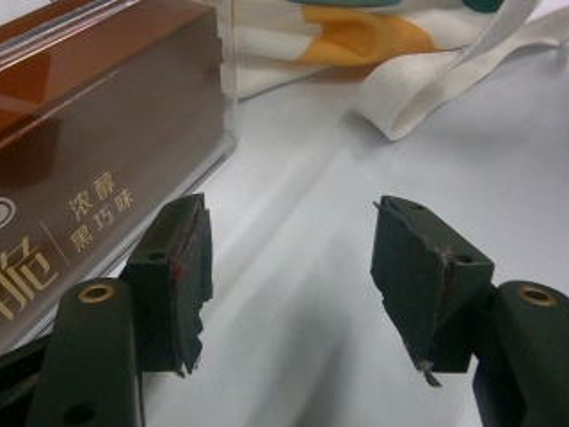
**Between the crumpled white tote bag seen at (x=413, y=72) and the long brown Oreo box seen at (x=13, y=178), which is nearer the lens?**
long brown Oreo box

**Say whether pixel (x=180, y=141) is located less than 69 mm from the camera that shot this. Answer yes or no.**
No

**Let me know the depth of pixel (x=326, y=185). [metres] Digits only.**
0.162

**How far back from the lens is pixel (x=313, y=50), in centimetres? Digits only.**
18.4

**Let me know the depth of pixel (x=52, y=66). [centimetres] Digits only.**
8.4

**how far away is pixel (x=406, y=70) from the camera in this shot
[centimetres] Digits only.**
14.4

